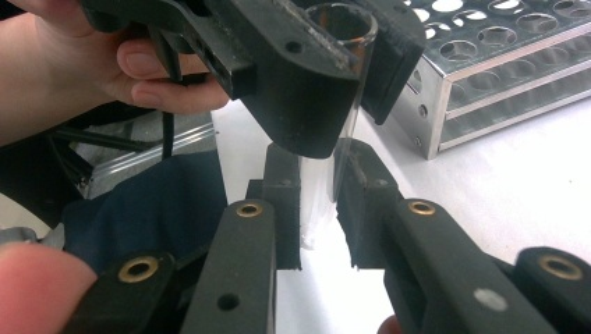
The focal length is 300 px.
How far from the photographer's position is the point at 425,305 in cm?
6.1

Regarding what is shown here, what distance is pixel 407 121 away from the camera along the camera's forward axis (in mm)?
223

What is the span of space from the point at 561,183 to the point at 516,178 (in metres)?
0.023

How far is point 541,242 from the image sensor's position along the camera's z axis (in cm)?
16.7

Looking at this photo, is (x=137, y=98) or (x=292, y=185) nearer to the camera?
(x=292, y=185)

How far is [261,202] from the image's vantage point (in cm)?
7.7

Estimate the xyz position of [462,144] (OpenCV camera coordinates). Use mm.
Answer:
(120, -16, 217)

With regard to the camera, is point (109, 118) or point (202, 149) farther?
point (109, 118)

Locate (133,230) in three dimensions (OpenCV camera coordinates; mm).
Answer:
(-150, 59, 279)

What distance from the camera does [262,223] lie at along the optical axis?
6.9cm

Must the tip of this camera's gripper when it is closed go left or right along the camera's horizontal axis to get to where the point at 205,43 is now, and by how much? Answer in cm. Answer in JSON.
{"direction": "left", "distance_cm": 2.9}

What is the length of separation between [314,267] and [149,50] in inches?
5.77

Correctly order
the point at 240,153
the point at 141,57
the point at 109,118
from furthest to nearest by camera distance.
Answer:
the point at 109,118 > the point at 240,153 > the point at 141,57

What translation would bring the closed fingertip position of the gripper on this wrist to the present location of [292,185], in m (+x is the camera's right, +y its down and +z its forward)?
(-0.010, -0.002, -0.034)

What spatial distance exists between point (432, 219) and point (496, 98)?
0.158 m

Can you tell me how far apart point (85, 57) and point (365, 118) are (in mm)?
196

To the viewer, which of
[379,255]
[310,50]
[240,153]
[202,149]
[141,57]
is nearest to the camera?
[310,50]

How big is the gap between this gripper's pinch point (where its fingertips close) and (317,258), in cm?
9.3

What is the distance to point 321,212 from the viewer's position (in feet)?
0.324

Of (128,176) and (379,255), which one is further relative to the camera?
(128,176)

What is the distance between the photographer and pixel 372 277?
0.176 metres

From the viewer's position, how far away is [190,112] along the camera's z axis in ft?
0.510

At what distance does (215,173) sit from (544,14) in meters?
0.289

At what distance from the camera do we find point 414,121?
0.211m

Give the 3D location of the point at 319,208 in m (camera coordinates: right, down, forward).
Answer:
(0.008, 0.013, 0.098)

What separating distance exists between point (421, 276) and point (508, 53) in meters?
0.159

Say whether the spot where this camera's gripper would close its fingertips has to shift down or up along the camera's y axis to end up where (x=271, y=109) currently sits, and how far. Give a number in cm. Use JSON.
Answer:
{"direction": "up", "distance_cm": 1.9}
